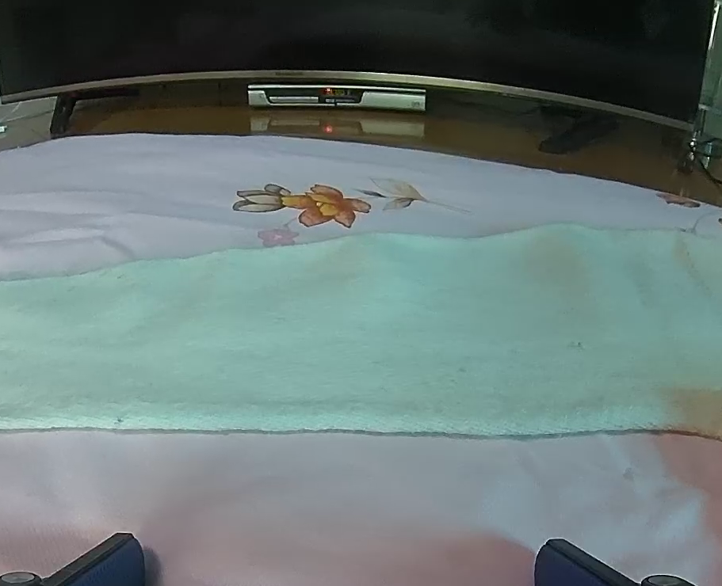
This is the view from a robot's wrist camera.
Of the two, point (270,523) and point (5,106), the one nearest the camera is point (270,523).
In camera coordinates, point (403,461) has a depth of 16.3 centimeters.
The distance separating point (76,553) and point (403,461) is roughly 9.3 centimeters.
